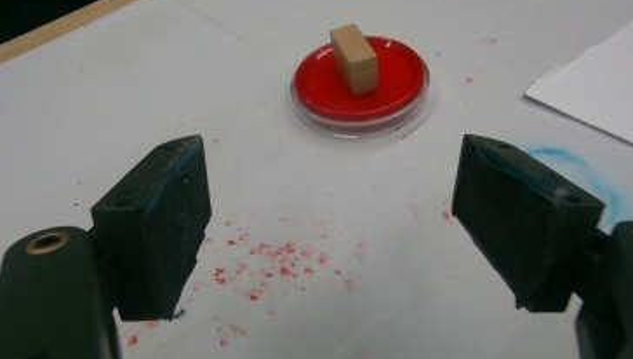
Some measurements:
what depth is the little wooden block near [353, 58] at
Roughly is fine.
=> The depth is 19 cm.
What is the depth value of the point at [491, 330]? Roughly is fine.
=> Roughly 14 cm.
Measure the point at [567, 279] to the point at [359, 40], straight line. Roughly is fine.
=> It's about 16 cm.
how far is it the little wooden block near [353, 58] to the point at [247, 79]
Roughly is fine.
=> Straight line: 9 cm.
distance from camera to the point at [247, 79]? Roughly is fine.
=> I'd say 26 cm.
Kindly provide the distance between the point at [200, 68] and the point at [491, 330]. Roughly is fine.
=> It's about 24 cm.
